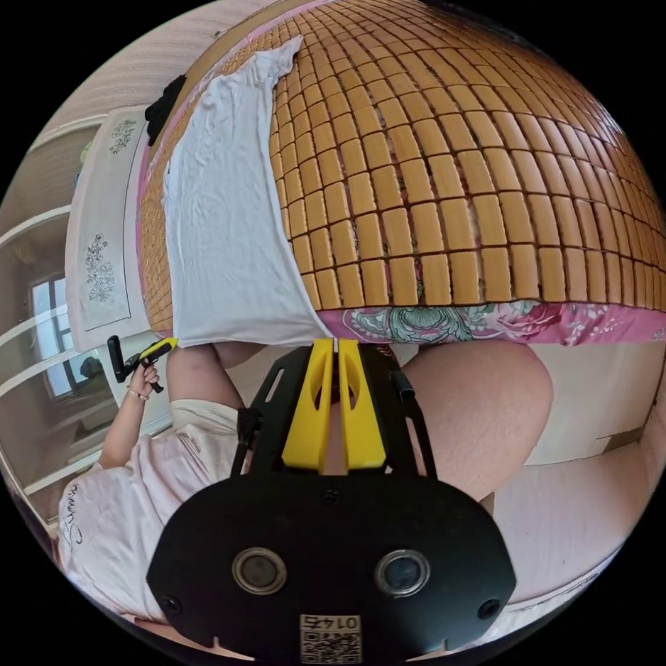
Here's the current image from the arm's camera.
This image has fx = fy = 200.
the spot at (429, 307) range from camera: 5.2 inches
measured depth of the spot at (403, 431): 2.5 inches
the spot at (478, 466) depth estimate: 3.3 inches
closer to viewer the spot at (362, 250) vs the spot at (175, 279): The spot at (362, 250)
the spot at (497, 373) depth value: 4.3 inches
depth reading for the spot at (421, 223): 4.5 inches
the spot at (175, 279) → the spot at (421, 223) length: 18.5 inches
